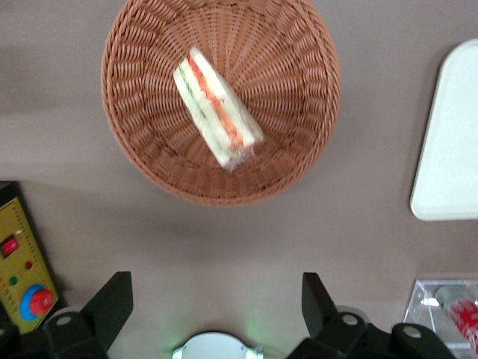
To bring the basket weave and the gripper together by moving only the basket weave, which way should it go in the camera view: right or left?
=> left
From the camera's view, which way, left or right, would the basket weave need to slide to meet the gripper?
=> left
